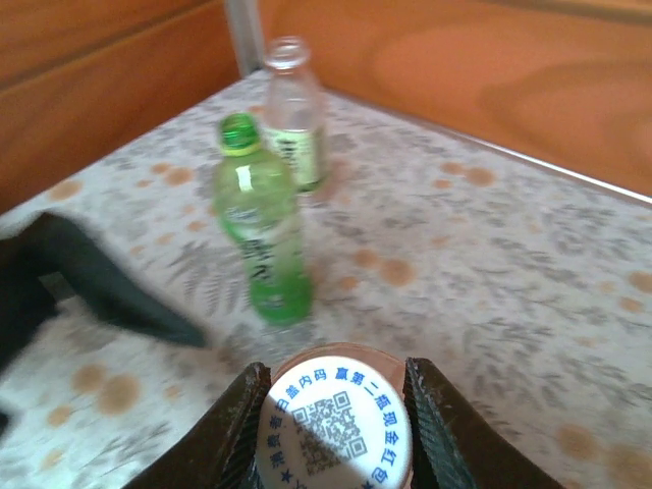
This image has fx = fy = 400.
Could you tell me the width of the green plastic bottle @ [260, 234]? 6.1 centimetres.
